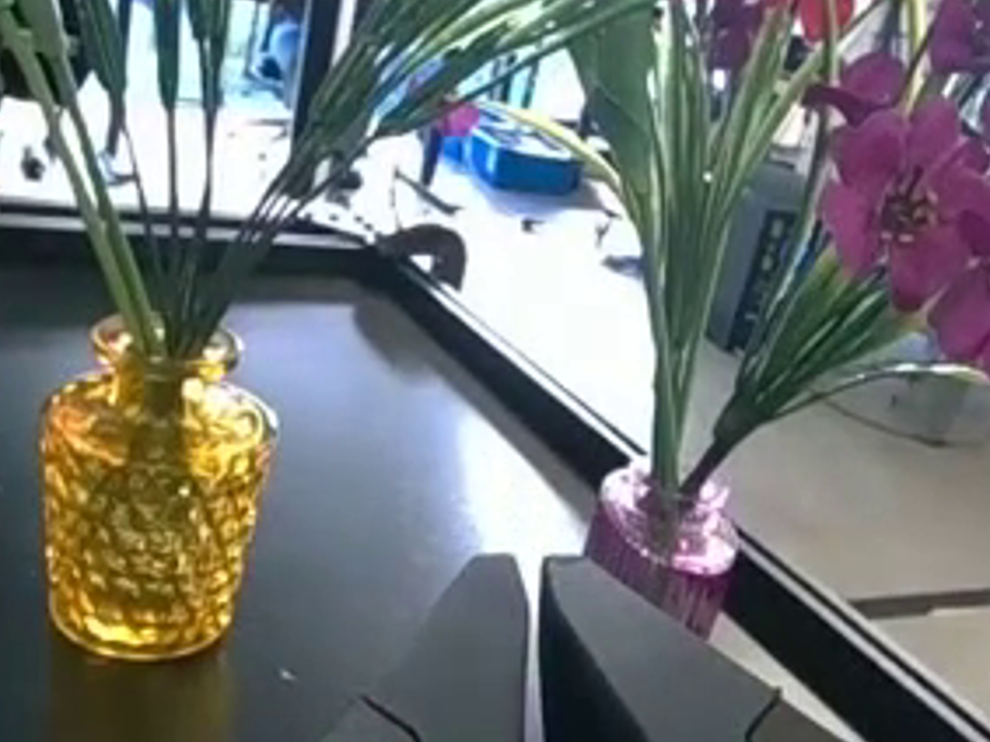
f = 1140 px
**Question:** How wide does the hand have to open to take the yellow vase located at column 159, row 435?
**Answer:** 6.7cm

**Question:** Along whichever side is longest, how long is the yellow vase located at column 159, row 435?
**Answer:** 9.7cm

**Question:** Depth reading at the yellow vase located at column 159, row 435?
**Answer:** 34.0cm

